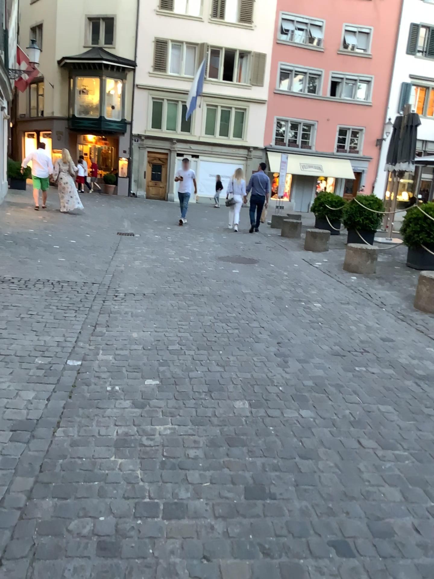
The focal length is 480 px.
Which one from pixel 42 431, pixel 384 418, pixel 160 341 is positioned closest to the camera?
pixel 42 431

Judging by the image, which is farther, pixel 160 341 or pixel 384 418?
pixel 160 341

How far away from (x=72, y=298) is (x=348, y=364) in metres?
2.66

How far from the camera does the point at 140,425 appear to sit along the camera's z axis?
248cm

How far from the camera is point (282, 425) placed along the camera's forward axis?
257 cm

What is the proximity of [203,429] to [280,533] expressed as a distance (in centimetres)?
78

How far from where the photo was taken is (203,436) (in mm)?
2402

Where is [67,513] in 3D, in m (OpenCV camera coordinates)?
(-0.56, 0.87, 1.82)

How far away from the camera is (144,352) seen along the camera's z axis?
3.45 m

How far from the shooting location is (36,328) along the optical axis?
12.5 feet

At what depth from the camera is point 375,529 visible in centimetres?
184

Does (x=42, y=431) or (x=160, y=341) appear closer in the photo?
(x=42, y=431)

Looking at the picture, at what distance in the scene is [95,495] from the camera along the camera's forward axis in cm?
193

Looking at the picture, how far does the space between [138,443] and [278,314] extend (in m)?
2.59

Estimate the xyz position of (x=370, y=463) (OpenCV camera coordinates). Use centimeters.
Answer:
(74, 86, 229)

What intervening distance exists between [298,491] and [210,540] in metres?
0.49

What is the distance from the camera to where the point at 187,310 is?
14.9 feet

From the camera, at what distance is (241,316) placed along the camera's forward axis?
176 inches

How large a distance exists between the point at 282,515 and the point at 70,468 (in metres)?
0.93

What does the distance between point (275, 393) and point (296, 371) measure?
44 centimetres

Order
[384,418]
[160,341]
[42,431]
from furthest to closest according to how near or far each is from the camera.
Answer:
[160,341] → [384,418] → [42,431]

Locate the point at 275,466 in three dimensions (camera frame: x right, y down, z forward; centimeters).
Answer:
(27, 84, 220)

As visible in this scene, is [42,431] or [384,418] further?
[384,418]
